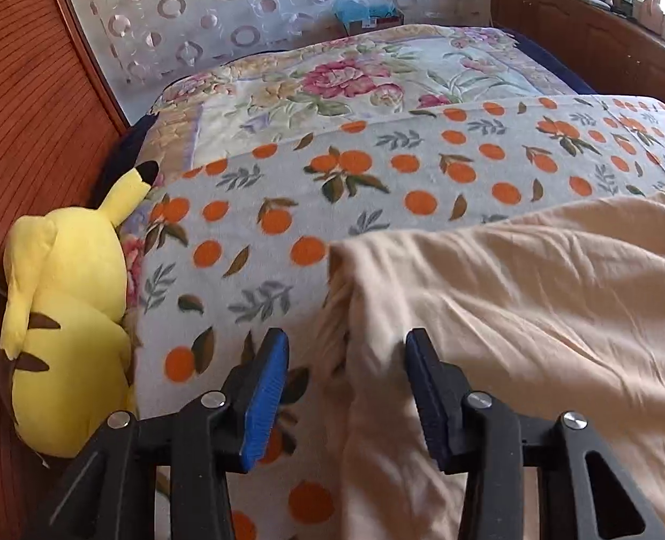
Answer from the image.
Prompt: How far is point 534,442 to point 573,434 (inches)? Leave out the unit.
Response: 0.4

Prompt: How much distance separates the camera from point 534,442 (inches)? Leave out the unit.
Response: 2.4

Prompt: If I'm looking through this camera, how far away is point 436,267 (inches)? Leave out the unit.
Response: 5.5

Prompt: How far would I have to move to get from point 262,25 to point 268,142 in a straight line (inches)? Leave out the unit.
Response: 48.8

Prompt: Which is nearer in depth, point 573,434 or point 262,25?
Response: point 573,434

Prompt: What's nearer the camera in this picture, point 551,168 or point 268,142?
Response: point 551,168

